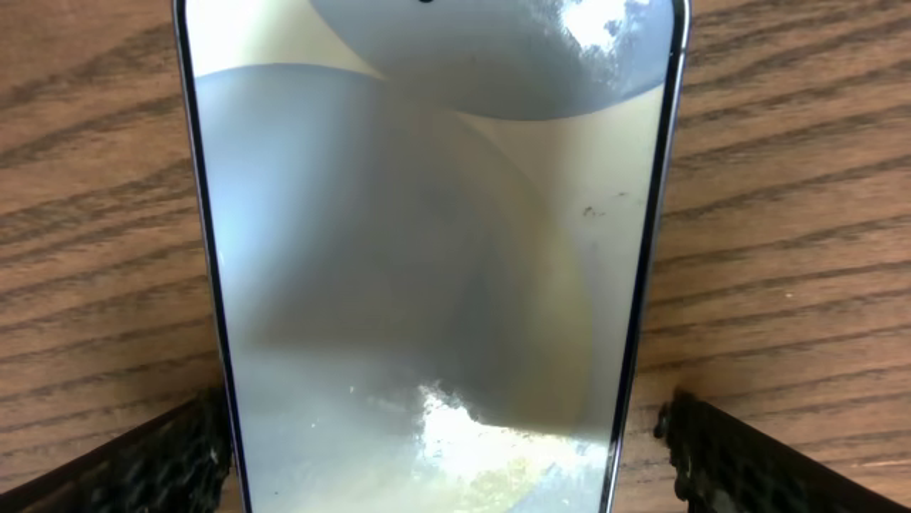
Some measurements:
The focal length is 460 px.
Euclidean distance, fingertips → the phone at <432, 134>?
2.2 in

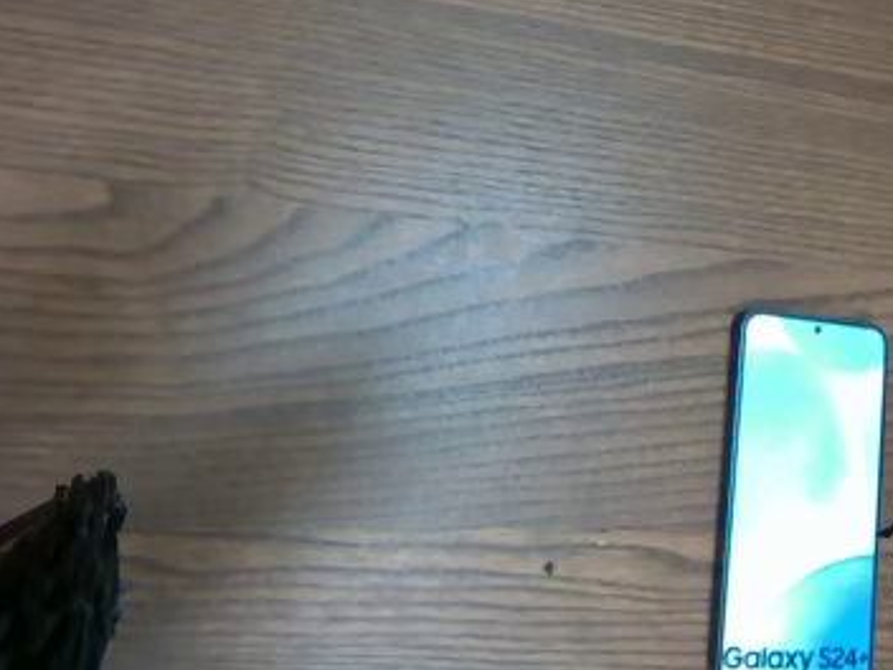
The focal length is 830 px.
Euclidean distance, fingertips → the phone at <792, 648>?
12.1 in

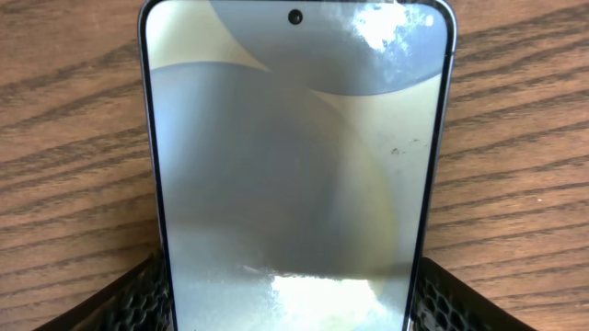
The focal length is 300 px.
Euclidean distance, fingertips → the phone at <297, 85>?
2.3 in

